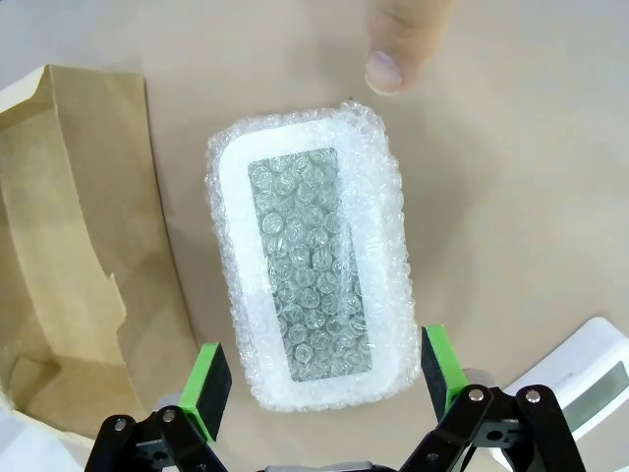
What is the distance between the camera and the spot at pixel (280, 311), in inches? 6.4
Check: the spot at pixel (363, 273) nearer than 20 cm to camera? Yep.
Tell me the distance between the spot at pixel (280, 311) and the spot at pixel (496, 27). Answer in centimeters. 20.2
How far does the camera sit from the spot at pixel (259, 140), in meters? 0.149
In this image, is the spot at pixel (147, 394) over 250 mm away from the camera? Nope.
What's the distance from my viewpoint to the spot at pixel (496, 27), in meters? 0.166
